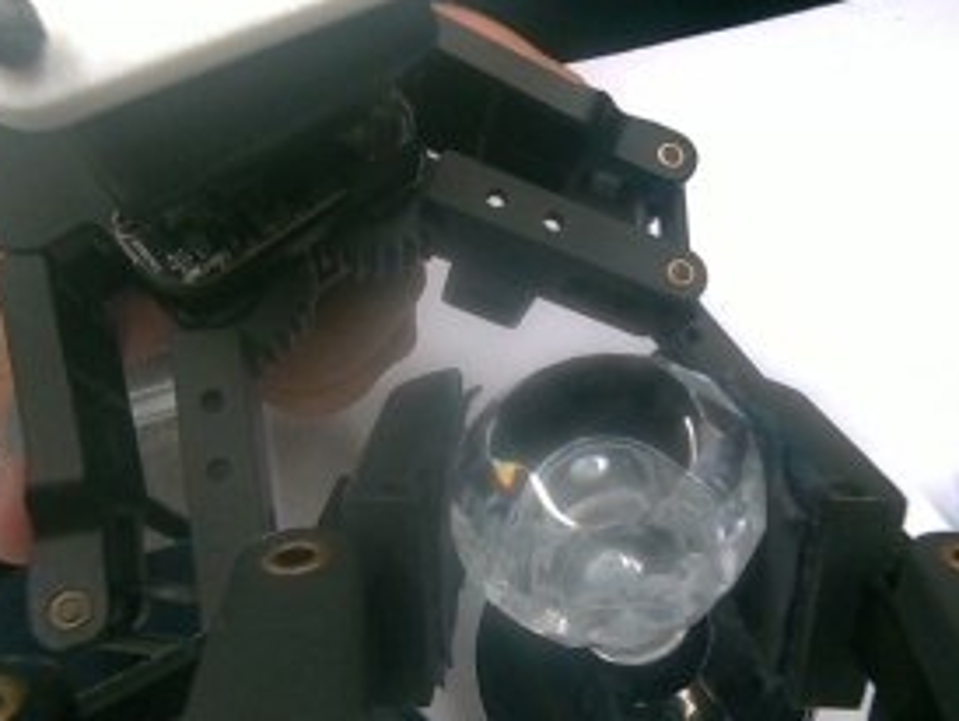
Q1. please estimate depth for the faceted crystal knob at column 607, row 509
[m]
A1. Somewhere near 0.081 m.

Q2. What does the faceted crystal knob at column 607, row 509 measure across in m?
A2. It's about 0.035 m across.

